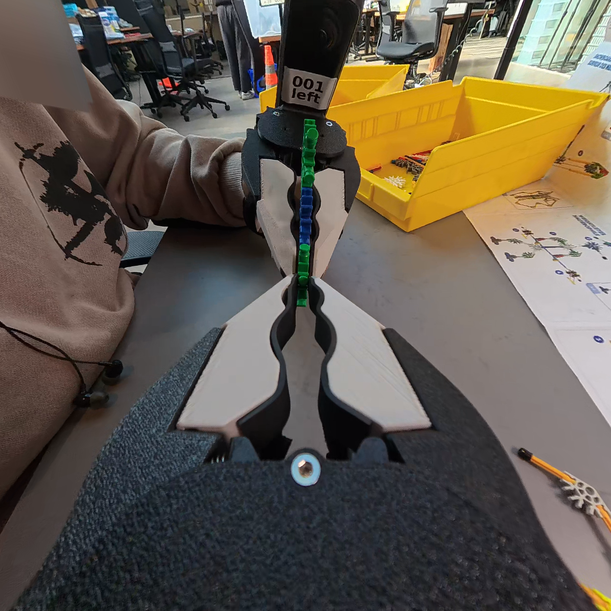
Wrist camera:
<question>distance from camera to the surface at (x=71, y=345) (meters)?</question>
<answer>Roughly 0.20 m.</answer>
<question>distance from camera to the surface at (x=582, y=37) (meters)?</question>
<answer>Roughly 3.45 m.</answer>
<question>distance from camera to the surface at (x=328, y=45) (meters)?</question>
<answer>Roughly 0.16 m.</answer>
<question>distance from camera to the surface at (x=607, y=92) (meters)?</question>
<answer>Roughly 0.31 m.</answer>
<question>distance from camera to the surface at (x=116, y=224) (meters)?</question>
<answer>Roughly 0.28 m.</answer>
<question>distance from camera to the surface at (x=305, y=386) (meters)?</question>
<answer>Roughly 0.21 m.</answer>
